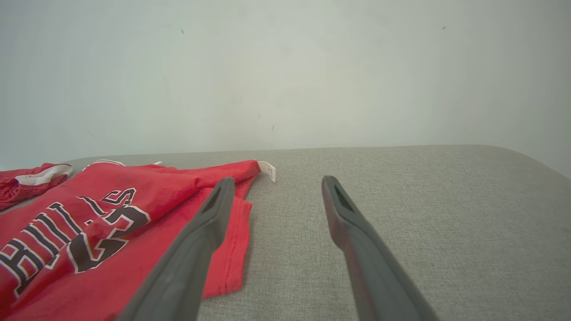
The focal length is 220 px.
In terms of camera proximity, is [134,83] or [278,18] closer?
[278,18]

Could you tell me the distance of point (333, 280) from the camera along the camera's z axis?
188 mm

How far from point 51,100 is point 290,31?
30.39 inches

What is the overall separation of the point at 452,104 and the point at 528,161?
8.42 inches

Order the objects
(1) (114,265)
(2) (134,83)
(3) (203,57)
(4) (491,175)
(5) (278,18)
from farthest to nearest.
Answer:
1. (2) (134,83)
2. (3) (203,57)
3. (5) (278,18)
4. (4) (491,175)
5. (1) (114,265)

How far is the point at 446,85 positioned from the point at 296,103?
350 millimetres

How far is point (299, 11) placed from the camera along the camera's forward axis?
0.458m

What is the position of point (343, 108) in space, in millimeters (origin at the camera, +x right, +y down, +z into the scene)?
(143, -176, 543)

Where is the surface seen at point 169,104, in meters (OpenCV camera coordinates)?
(-0.327, -0.204, 0.598)

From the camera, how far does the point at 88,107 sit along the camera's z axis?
634 mm

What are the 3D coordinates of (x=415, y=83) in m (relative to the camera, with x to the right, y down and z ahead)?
(0.299, -0.219, 0.494)

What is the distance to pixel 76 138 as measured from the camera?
0.693 m

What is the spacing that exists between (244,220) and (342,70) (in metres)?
0.443

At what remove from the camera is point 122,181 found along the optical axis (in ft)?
1.010

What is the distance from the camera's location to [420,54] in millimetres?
465

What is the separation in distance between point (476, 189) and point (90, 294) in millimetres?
443

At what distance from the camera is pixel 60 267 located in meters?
0.197

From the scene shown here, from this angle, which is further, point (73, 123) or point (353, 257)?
point (73, 123)

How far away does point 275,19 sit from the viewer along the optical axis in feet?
1.545

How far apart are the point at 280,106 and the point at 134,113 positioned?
0.435m

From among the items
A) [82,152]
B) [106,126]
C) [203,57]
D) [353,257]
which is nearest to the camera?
[353,257]

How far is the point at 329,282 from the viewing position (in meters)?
0.187
